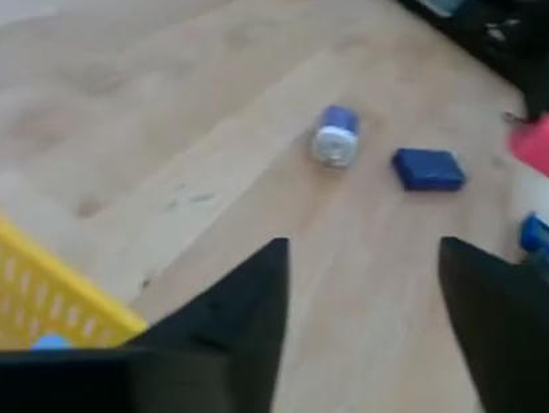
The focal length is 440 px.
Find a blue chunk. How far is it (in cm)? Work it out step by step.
Position in the image: (429, 169)
Opposite edges: (428, 150), (428, 191)
Size in pixels = 191 - 150 = 41 px
Physical size: about 3.6 cm
Distance from the camera = focal length * physical size / size in pixels = 440 * 3.6 / 41 = 38.6 cm
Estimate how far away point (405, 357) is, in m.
0.253
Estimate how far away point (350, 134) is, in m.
0.314
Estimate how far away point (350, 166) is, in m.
0.339
